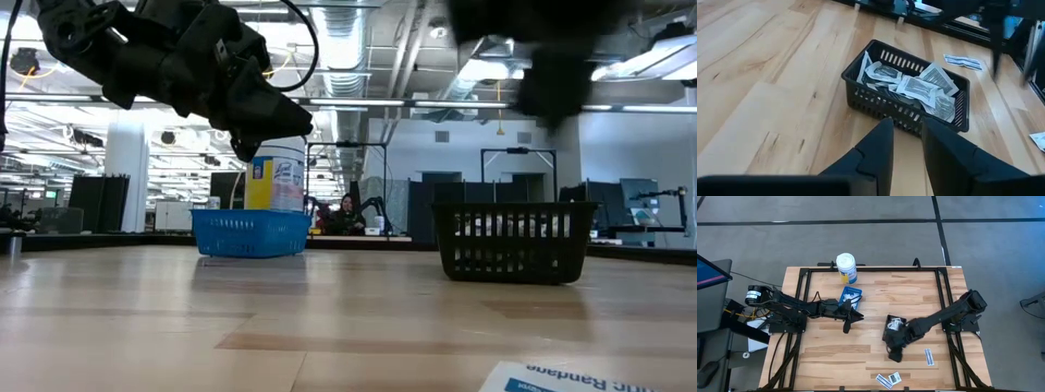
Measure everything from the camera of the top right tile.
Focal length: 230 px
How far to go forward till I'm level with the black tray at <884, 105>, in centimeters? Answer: 16
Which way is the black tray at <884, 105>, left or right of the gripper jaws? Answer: left
